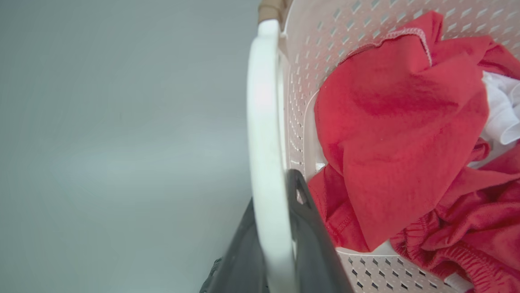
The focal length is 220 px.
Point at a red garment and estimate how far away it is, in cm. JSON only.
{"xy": [402, 108], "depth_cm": 14.5}
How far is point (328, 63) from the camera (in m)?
0.167
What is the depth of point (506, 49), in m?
0.155
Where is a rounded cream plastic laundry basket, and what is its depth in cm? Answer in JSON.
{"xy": [344, 28], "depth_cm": 14.7}
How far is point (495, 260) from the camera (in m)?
0.142
